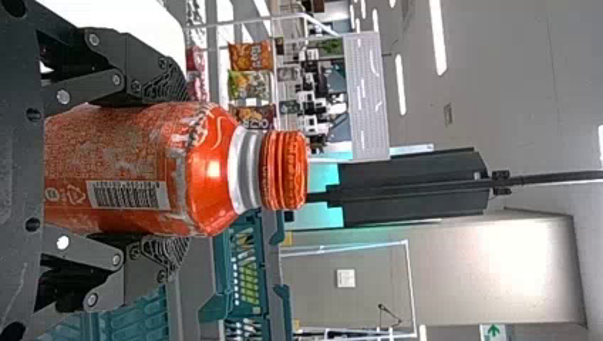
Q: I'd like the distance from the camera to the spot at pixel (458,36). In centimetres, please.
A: About 368.8 cm.
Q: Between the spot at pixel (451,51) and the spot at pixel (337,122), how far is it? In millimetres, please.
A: About 4707 mm.
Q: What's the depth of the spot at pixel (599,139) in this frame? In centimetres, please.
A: About 188.0 cm.
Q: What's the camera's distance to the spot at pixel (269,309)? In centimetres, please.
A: About 57.2 cm.
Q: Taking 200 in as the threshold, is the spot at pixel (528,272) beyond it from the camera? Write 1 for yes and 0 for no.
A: 0
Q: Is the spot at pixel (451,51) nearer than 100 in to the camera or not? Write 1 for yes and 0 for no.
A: 0
